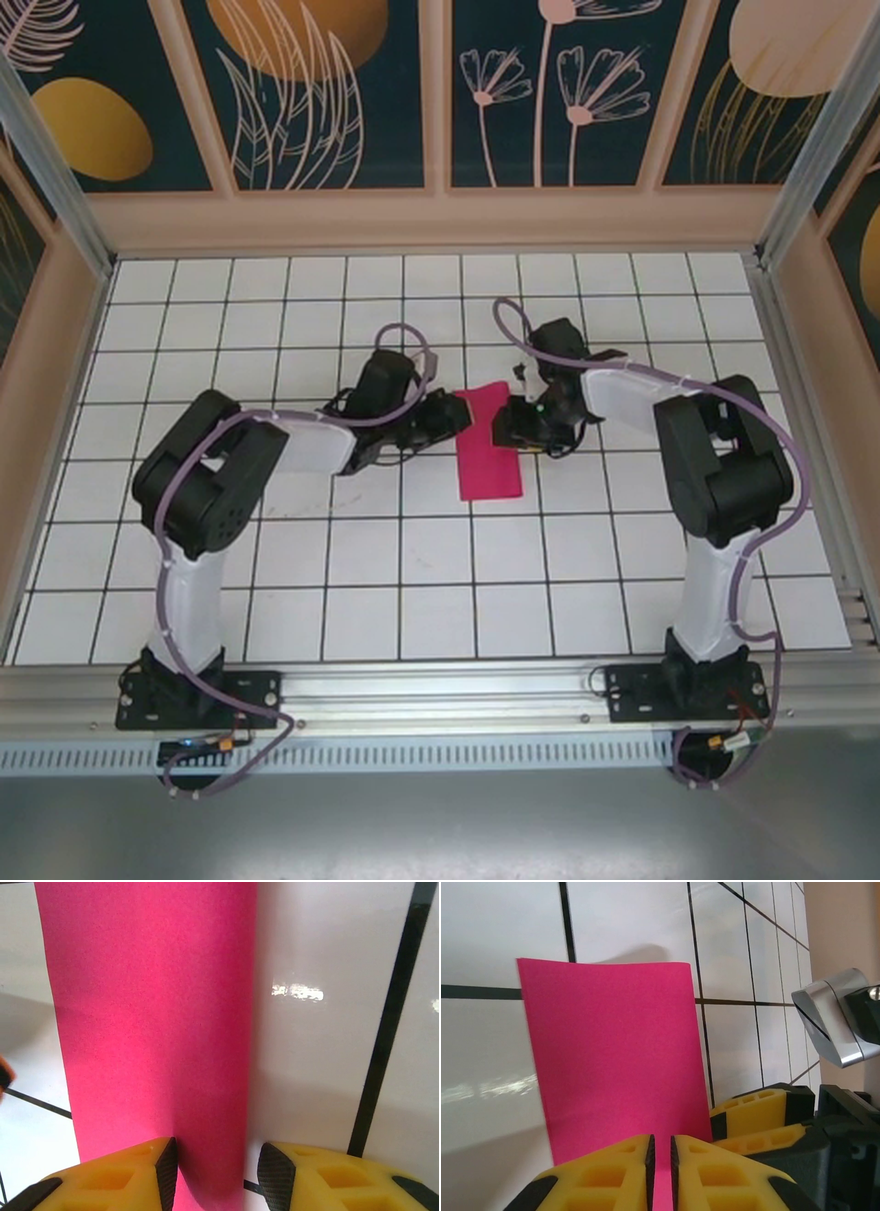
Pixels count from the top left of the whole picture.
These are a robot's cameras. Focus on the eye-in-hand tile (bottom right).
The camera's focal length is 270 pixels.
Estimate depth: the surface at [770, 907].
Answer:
The z-distance from the camera to the surface at [770, 907] is 0.327 meters.
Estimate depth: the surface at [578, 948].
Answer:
The z-distance from the camera to the surface at [578, 948] is 0.114 meters.
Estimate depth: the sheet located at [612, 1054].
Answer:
The z-distance from the camera to the sheet located at [612, 1054] is 0.125 meters.
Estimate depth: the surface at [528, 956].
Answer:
The z-distance from the camera to the surface at [528, 956] is 0.098 meters.
